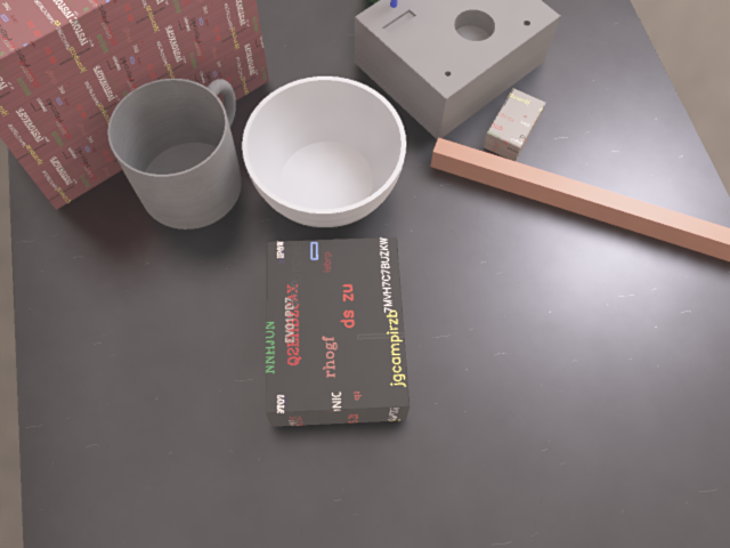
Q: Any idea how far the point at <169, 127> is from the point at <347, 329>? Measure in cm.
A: 24 cm
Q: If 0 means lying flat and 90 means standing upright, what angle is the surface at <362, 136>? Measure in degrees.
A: 59 degrees
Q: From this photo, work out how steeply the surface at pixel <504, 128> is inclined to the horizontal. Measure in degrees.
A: 0 degrees
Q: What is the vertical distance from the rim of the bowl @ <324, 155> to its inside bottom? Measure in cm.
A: 6 cm
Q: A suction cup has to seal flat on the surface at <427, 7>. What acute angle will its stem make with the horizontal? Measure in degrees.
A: 90 degrees
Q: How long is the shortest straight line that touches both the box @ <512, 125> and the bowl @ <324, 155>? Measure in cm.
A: 8 cm
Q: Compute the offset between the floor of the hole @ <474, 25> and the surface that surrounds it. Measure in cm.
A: 2 cm
